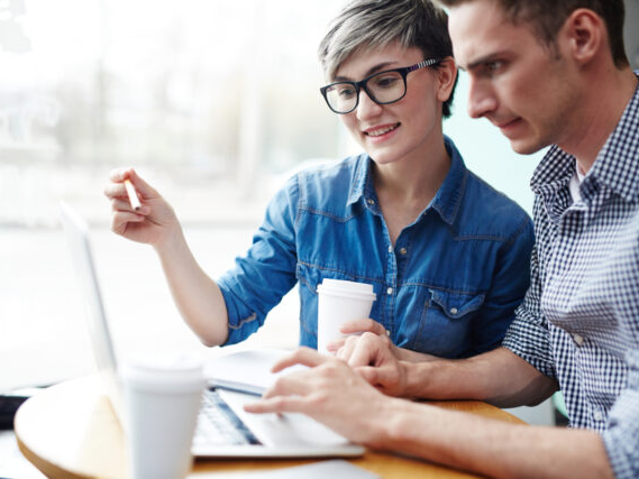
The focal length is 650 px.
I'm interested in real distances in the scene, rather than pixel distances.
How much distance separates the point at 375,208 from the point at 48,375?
173cm

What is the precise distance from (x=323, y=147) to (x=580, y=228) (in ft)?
8.50

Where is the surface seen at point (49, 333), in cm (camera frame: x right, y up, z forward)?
(-113, -40, 277)

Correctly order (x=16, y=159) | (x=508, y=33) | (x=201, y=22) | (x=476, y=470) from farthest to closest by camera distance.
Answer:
(x=201, y=22) > (x=16, y=159) > (x=508, y=33) > (x=476, y=470)

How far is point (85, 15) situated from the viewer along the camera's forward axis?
8.65ft

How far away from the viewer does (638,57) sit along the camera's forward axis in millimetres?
2269

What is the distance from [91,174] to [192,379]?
97.2 inches

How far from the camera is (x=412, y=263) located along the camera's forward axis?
1.57 m

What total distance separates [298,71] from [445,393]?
261 centimetres

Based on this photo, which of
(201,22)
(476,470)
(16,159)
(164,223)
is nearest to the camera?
(476,470)

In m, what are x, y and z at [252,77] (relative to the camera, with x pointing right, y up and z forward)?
(-0.35, 0.84, 3.40)

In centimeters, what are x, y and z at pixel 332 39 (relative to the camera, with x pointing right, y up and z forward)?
(3, 48, 158)

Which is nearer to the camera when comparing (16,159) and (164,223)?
(164,223)

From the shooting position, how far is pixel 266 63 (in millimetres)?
3416

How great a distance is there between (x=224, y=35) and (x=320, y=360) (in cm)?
255

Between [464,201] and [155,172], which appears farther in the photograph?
[155,172]

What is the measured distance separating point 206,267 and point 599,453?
2.78m

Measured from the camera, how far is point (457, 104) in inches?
95.4

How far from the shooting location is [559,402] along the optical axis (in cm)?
205

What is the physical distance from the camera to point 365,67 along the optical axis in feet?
5.03

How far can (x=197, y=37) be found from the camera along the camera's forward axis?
10.4 feet

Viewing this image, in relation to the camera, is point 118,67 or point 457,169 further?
point 118,67

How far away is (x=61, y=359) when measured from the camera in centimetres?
273
